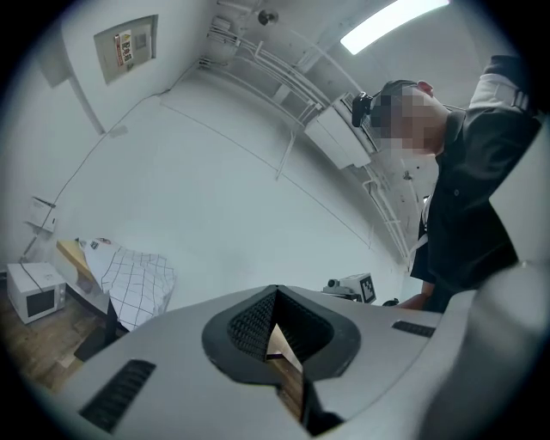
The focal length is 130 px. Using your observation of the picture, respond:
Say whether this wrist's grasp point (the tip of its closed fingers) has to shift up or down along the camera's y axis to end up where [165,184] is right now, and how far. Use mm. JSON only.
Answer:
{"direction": "up", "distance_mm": 375}

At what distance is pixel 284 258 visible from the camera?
1.41 metres

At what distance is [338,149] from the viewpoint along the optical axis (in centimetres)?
166.8

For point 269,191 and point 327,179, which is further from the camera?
point 327,179

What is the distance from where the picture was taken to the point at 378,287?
8.817 ft

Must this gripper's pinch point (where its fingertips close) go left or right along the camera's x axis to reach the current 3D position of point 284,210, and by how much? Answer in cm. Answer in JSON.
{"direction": "right", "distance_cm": 11.3}

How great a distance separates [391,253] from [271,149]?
4.91 m

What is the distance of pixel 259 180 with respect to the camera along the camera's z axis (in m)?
1.39

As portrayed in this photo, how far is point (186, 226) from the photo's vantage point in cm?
98.1

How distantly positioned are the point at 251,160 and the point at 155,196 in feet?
3.35

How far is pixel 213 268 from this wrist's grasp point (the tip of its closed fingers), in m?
1.14

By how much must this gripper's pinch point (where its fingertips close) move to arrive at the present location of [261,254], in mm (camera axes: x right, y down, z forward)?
(-138, 292, 1176)

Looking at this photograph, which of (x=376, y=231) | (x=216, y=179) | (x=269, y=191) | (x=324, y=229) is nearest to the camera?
(x=216, y=179)

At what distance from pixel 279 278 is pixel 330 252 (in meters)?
0.92

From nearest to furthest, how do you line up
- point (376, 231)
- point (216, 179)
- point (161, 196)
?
point (161, 196)
point (216, 179)
point (376, 231)

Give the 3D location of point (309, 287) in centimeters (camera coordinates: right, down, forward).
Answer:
(45.1, 85.6, 152.8)

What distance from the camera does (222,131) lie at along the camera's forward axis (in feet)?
4.07

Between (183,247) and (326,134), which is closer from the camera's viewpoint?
(183,247)

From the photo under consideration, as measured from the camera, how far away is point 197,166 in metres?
1.08

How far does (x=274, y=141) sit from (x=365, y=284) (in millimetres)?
1824

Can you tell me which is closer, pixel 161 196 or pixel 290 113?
pixel 161 196

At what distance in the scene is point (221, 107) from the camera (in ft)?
4.13

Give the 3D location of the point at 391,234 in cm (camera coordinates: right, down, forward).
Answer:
(311.6, 35.7, 277.1)

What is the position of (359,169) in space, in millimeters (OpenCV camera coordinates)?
(1712, -1031, 2246)

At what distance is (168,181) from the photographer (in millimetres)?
942

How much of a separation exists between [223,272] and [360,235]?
256.3 centimetres

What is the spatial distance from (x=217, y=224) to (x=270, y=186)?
2.353ft
